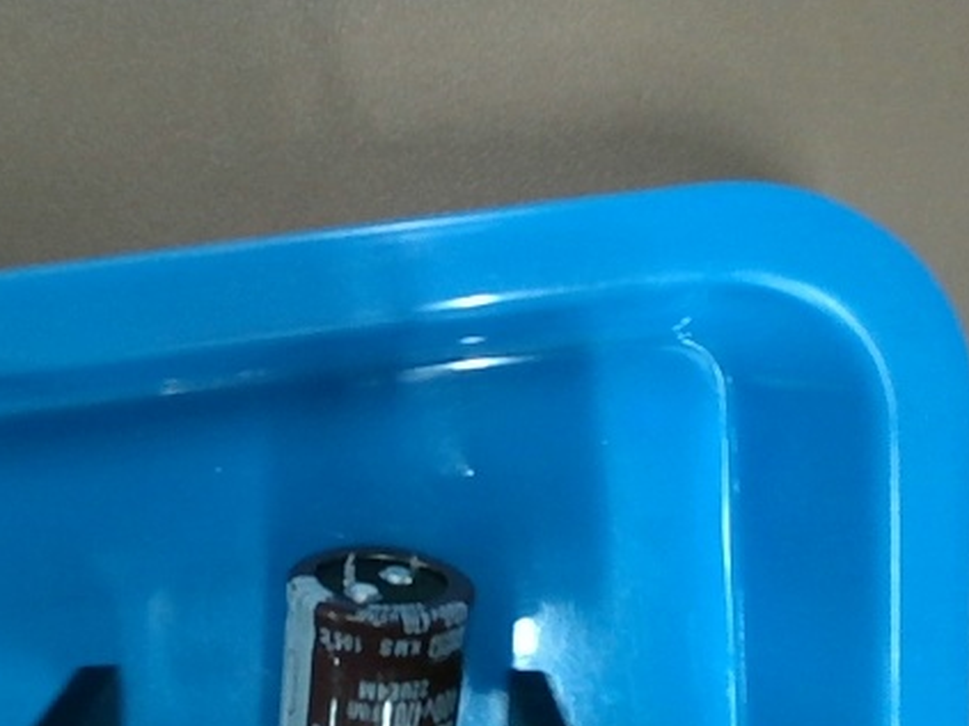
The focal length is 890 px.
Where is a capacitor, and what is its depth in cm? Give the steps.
Pixel: (376, 614)
Edges: (283, 712), (456, 721)
Span in pixels = sqrt((456 - 283)**2 + (721 - 712)**2) = 173 px
Actual span ~ 2.7 cm
Distance from the camera = focal length * actual span / span in pixels = 890 * 2.7 / 173 = 13.9 cm
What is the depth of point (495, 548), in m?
0.157
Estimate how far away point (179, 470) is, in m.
0.152
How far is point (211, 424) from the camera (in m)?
0.151
